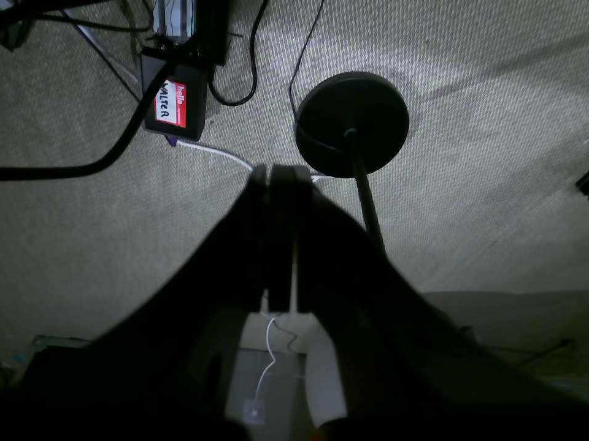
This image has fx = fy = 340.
Operator: Give the depth of the black box at [175, 103] relative to the camera. Measure in inches. Reply in plain English.
Robot: In camera coordinates, the black box at [175, 103] has a depth of 20.6 inches.
Operator: camera to point [474, 110] distance pls
Measure in inches. Reply in plain English.
Robot: The camera's distance to point [474, 110] comes out to 24.7 inches.
Operator: What distance separates point [5, 333] from the camera, in inches? Reply in plain English.
Robot: The depth of point [5, 333] is 51.9 inches.
Operator: Compare the depth of point [59, 206] and point [489, 148]. Which is farther? Reply in plain English.
Robot: When point [59, 206] and point [489, 148] are compared by camera distance, the farther is point [59, 206].
Operator: 20 inches: is point [507, 309] farther than that from the camera? Answer yes or no.
Robot: yes
Operator: Point [587, 153] — depth, in inches? Reply in plain English.
Robot: The estimated depth of point [587, 153] from the camera is 27.6 inches.
Operator: Need depth of point [375, 192] from the camera. Measure in inches. Reply in plain English.
Robot: Point [375, 192] has a depth from the camera of 30.4 inches.
Operator: I want to know how far the black box at [175, 103] is from point [507, 309]. Measure in inches. Reply in plain English.
Robot: Taking depth into account, the black box at [175, 103] and point [507, 309] are 48.6 inches apart.
